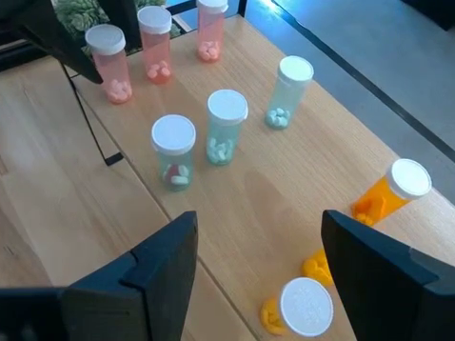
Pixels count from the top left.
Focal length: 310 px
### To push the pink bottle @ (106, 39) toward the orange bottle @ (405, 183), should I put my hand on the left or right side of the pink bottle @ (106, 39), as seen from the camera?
left

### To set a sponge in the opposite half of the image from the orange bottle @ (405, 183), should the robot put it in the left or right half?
left

